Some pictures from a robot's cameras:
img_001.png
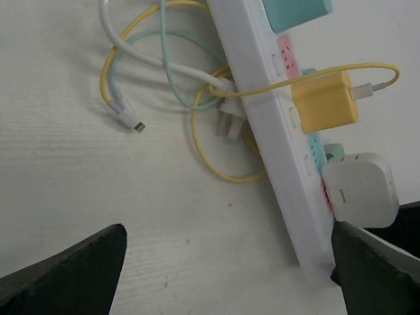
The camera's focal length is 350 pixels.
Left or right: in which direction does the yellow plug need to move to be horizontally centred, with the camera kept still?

left

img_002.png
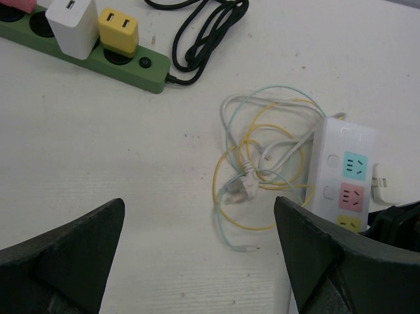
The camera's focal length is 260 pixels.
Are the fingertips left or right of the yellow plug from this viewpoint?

right

